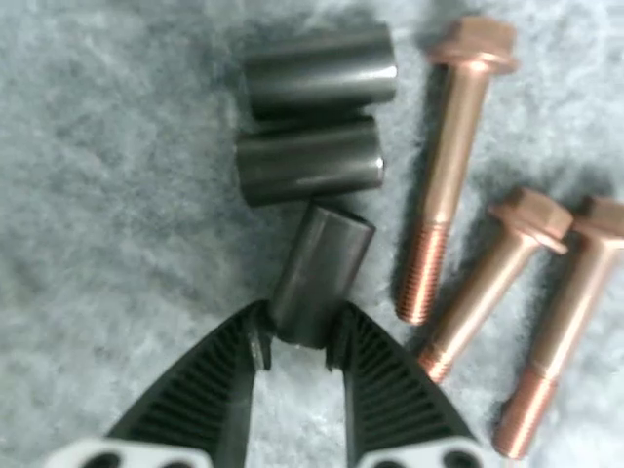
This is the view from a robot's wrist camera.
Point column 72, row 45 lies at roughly 4.3 inches from the camera.
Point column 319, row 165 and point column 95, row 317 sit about 2.9 inches from each other.
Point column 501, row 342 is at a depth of 4.6 inches.
